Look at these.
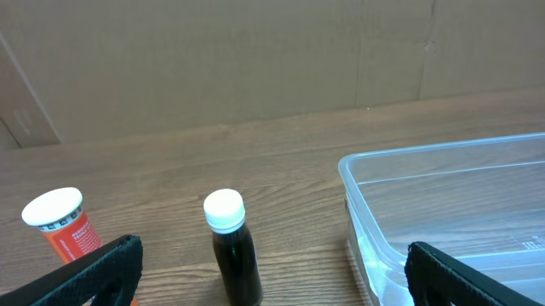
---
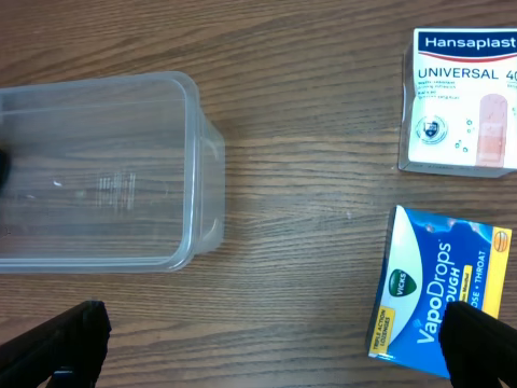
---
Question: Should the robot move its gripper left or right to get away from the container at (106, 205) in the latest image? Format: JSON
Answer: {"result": "right"}

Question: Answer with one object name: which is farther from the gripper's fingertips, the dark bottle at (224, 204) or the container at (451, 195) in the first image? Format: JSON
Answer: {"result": "container"}

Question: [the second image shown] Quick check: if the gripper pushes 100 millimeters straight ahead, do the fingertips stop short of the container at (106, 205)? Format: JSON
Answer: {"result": true}

